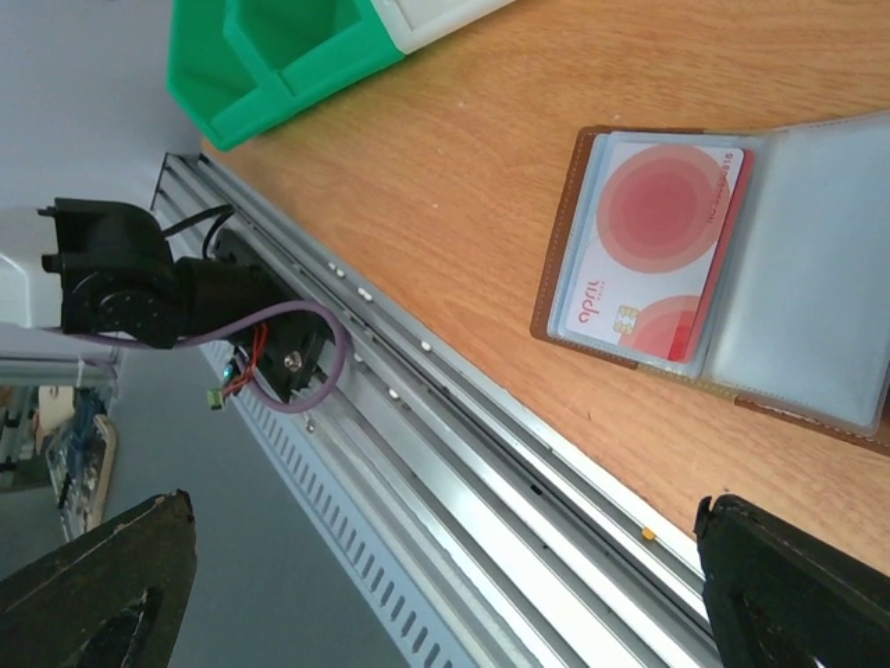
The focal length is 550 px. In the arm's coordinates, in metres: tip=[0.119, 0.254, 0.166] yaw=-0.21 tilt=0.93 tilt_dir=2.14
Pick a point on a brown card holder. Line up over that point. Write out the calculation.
Brown card holder: at (879, 444)
Going straight down, the gripper lands at: (726, 464)
Error right in the image: about 0.048 m
Error up in the image: about 0.010 m
Image right, in the arm's axes = (cos(yaw), sin(yaw)) = (cos(-0.21), sin(-0.21)) = (0.978, -0.208)
Image up, in the arm's axes = (-sin(yaw), cos(yaw)) = (0.208, 0.978)
Move = error right * image right + error up * image up = 0.048 * (0.978, -0.208) + 0.010 * (0.208, 0.978) = (0.049, 0.000) m
Target = tip + move = (0.119, 0.254) + (0.049, 0.000) = (0.168, 0.254) m
Distance to move = sqrt(0.049^2 + 0.000^2) = 0.049 m
Lined up before moving (within 0.02 m)? 0.049 >= 0.02, so no
